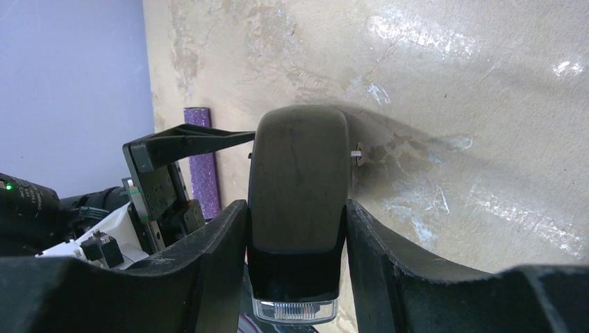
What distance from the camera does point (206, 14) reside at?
40.9cm

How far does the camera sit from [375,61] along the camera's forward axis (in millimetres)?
262

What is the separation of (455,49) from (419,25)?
0.110ft

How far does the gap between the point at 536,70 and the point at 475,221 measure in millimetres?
117

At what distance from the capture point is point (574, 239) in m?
0.199

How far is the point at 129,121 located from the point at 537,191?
2.344ft

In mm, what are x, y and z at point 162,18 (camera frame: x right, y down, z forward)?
(-227, -251, 493)

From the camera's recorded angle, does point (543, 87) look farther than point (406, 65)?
No

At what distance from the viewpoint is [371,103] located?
0.277 meters

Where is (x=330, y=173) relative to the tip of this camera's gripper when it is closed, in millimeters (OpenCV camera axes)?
(17, -25, 0)

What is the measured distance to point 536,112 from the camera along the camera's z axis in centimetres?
19.5

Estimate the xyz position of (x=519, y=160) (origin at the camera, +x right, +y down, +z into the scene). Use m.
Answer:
(0.153, -0.007, 0.209)

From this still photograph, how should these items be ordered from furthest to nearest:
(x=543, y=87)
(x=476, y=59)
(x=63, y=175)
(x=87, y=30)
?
1. (x=63, y=175)
2. (x=87, y=30)
3. (x=476, y=59)
4. (x=543, y=87)

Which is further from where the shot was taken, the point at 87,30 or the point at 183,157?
the point at 87,30

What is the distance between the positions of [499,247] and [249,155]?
0.983ft

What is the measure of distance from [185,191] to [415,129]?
0.229 m

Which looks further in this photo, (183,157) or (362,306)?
(183,157)

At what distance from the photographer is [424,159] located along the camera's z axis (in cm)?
25.7

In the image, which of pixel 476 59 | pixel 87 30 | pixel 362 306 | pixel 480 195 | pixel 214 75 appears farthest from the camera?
pixel 87 30

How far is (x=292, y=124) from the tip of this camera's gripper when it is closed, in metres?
0.053

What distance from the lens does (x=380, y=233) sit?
9.8cm

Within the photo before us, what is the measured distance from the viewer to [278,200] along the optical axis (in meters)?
0.143

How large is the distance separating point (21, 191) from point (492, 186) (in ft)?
1.104

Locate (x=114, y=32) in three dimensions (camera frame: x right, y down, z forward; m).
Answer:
(-0.352, -0.262, 0.567)

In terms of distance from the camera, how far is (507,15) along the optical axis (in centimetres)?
19.2

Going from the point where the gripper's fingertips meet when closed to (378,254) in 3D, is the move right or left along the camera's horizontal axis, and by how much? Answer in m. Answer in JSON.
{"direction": "right", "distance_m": 0.023}

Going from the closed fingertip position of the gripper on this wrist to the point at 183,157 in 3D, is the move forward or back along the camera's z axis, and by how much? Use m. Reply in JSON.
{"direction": "forward", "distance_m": 0.101}
